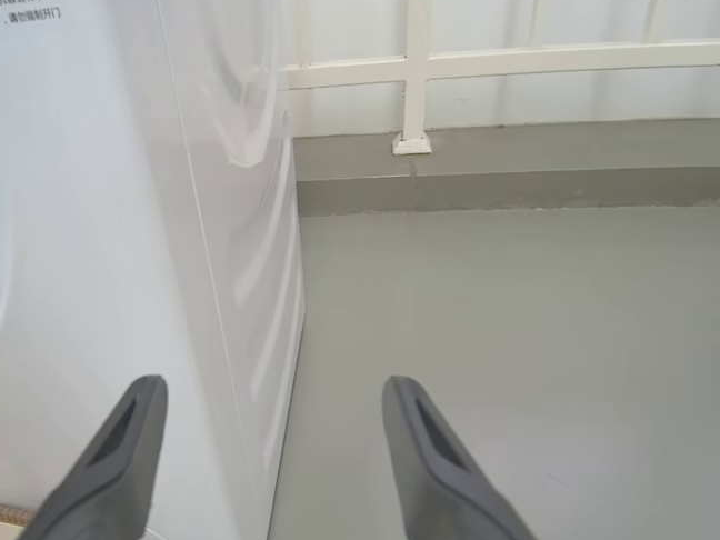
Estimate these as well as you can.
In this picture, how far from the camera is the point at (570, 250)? Around 96.7 centimetres.
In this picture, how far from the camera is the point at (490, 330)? Around 78.3 centimetres.
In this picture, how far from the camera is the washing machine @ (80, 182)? Around 23.2 centimetres.
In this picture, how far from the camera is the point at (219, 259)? Around 33.8 centimetres.
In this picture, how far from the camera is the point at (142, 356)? Around 28.3 centimetres.
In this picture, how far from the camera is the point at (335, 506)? Around 53.0 centimetres.
